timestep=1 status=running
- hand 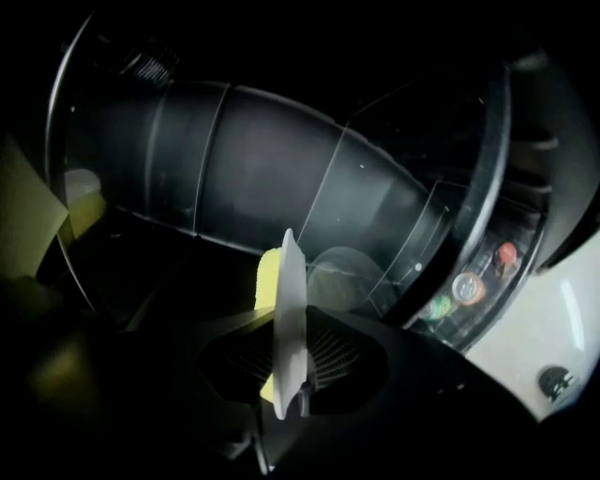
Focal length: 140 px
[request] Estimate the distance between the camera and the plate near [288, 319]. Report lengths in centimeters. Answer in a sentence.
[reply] From where the picture was taken, the plate near [288, 319] is about 9.1 cm away.
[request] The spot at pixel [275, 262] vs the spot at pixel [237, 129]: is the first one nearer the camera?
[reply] Yes.
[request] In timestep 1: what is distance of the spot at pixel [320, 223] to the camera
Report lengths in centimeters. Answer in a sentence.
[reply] The range from the camera to the spot at pixel [320, 223] is 28.1 cm.
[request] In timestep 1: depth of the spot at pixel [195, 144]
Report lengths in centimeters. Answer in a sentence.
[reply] The depth of the spot at pixel [195, 144] is 18.5 cm.
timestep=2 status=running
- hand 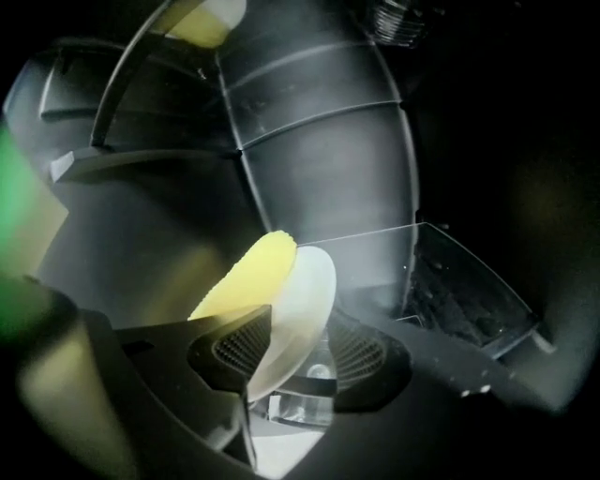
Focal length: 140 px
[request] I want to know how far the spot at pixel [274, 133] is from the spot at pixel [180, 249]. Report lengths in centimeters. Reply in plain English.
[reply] Straight-line distance, the spot at pixel [274, 133] to the spot at pixel [180, 249]: 22.2 cm.
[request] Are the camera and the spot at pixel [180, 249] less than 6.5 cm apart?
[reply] No.
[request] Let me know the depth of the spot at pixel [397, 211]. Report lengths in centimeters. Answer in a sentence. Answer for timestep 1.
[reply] The camera sees the spot at pixel [397, 211] at a depth of 29.4 cm.
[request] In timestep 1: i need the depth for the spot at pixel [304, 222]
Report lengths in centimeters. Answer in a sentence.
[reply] The distance from the camera to the spot at pixel [304, 222] is 27.5 cm.
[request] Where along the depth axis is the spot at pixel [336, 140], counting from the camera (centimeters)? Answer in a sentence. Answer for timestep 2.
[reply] The spot at pixel [336, 140] sits 19.7 cm from the camera.
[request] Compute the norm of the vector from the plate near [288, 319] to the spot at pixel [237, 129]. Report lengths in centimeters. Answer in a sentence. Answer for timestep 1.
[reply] The distance separating the plate near [288, 319] and the spot at pixel [237, 129] is roughly 27.5 cm.
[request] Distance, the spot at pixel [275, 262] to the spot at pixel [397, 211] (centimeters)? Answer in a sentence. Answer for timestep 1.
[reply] In the real scene, the spot at pixel [275, 262] and the spot at pixel [397, 211] are separated by 30.9 cm, point to point.
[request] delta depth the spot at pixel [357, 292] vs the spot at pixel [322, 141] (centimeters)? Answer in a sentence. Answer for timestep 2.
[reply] The additional distance from the camera to the spot at pixel [357, 292], beyond the spot at pixel [322, 141], is 11.4 cm.
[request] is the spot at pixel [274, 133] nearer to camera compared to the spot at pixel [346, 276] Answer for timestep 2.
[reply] Yes.
